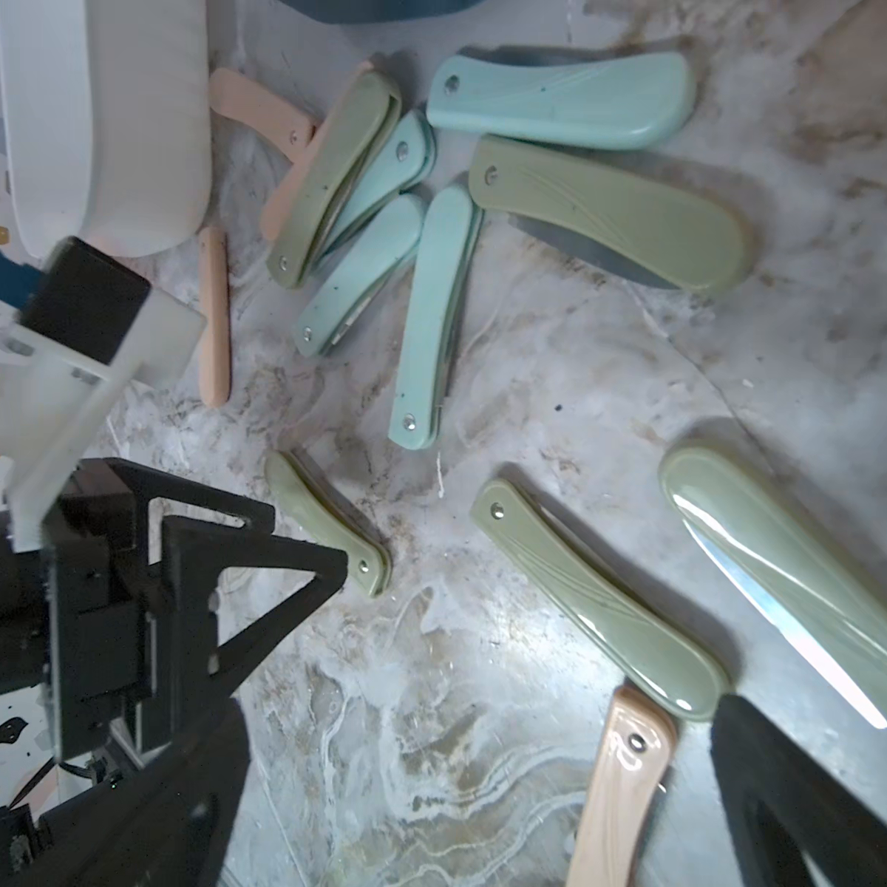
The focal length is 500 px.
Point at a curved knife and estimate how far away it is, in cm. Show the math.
Position in the image: (800, 580)
Endpoints: (815, 668), (882, 601)
Apparent size = √((882 - 815)² + (668 - 601)²) = 95 px
True size ≈ 2.4 cm
Distance = focal length × true size / apparent size = 500 × 2.4 / 95 = 12.6 cm
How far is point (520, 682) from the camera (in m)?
0.192
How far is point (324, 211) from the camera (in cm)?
21.2
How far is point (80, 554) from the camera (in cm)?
14.5
